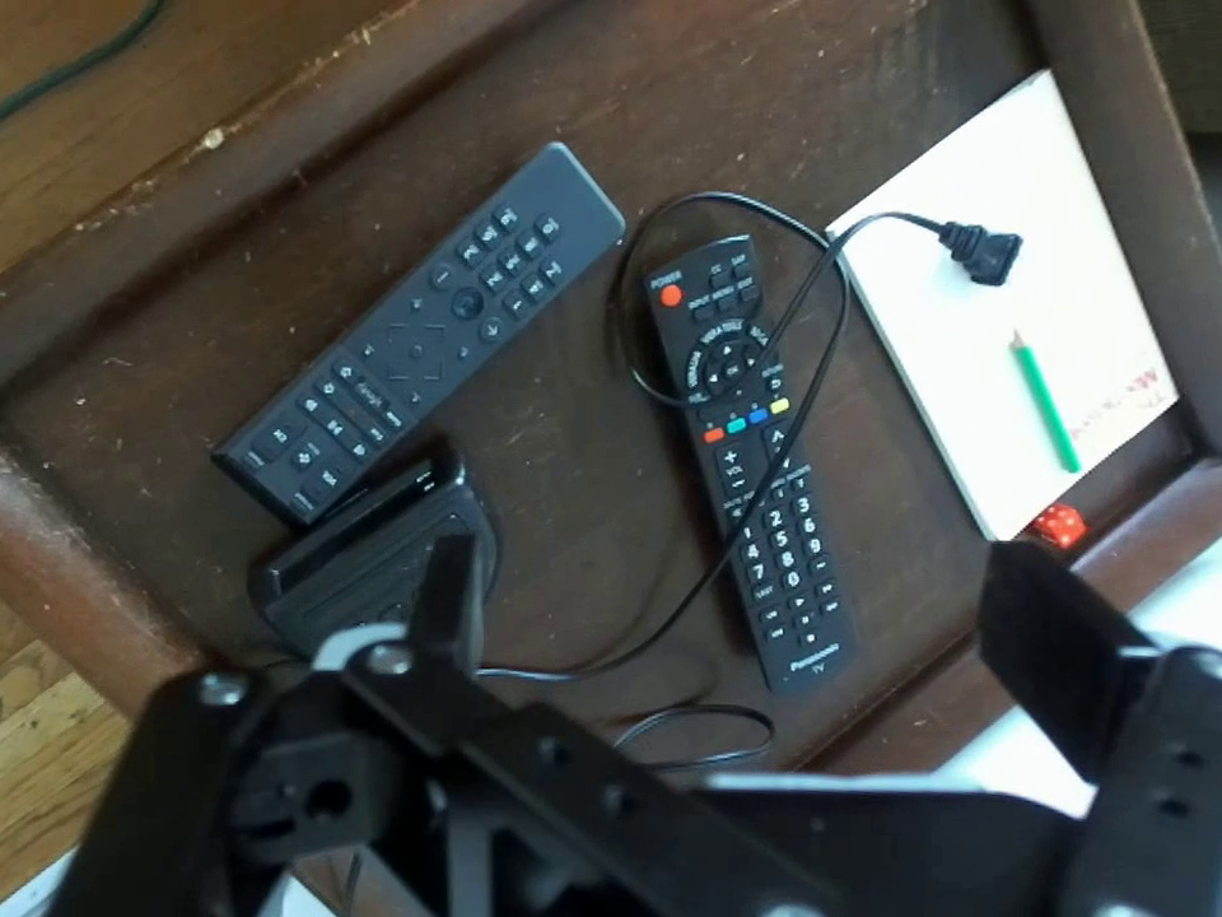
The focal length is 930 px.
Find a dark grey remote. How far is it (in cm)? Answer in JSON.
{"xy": [547, 224], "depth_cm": 35.3}
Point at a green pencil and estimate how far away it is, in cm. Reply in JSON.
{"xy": [1022, 352], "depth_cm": 44.2}
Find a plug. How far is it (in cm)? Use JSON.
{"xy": [983, 250], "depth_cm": 41.3}
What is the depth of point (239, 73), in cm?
93.5
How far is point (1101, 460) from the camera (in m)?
0.48
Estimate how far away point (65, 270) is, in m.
0.31
